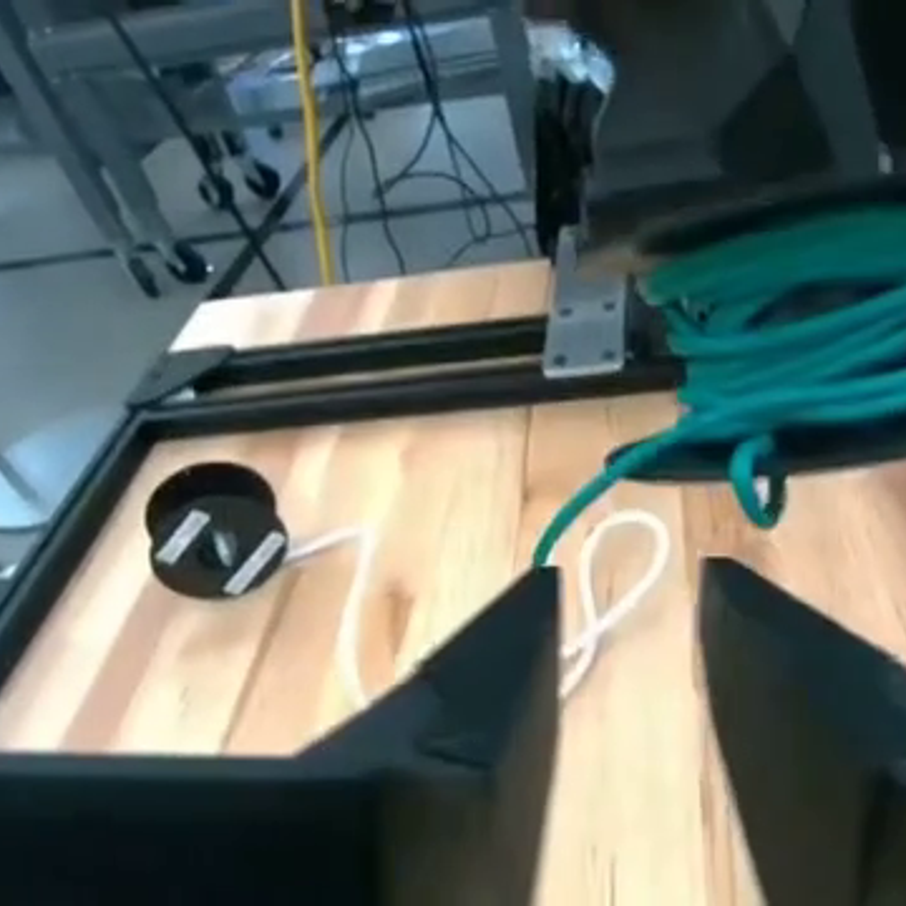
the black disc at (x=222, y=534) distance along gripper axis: 0.283 m.
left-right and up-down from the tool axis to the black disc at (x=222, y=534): Left by 0.186 m, then down by 0.123 m.
